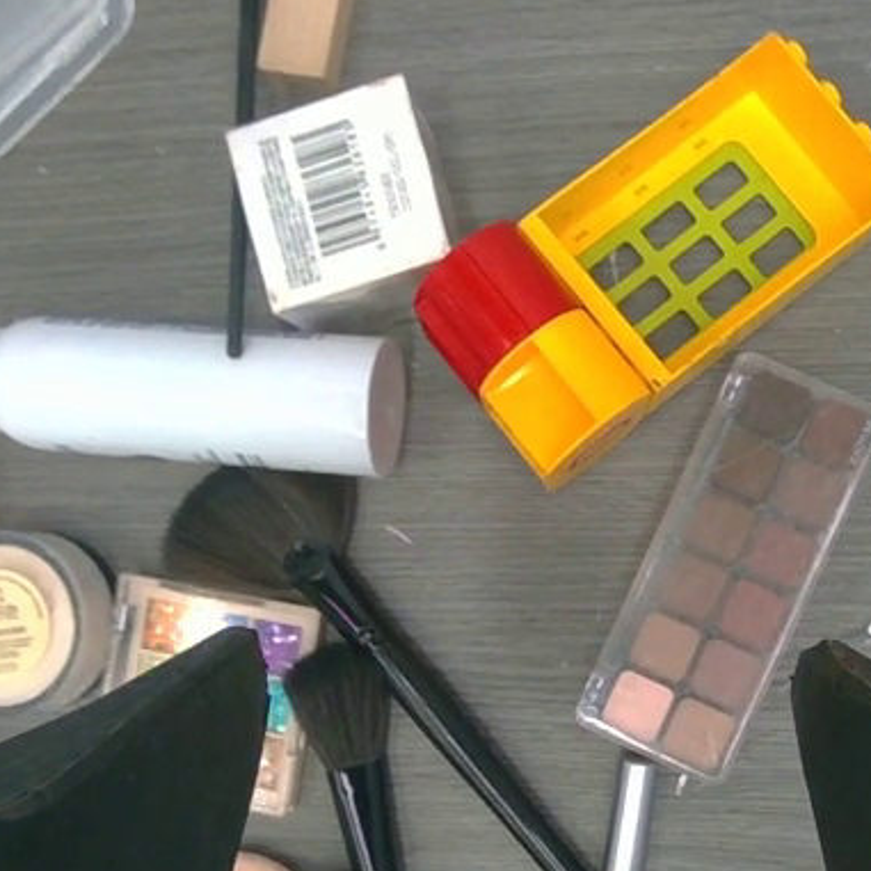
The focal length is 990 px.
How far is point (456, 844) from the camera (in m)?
0.332
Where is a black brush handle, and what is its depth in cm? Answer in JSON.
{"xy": [318, 570], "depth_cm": 32.6}
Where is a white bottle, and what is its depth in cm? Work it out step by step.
Location: (90, 387)
Opposite edges: (158, 456), (165, 329)
Size in pixels = sqrt((165 - 158)^2 + (456 - 329)^2) = 127 px
Physical size: about 4.0 cm
Distance = focal length * physical size / size in pixels = 990 * 4.0 / 127 = 31.2 cm
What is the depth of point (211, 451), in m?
0.308
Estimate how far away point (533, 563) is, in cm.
32.9
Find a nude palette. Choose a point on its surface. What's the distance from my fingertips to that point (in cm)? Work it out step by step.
Where the fingertips would meet: pixel (525, 663), depth: about 14.9 cm
Nude palette: pixel (782, 451), depth: about 31.3 cm
Forward = object depth - fingertip depth = 31.3 - 14.9 = 16.4 cm
Right of the fingertips: about 7.8 cm
Down from the fingertips: about -4.7 cm
Distance = sqrt(forward^2 + right^2 + down^2) = sqrt(16.4^2 + 7.8^2 + (-4.7)^2) = 18.8 cm
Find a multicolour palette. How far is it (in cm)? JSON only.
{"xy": [170, 616], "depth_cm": 33.6}
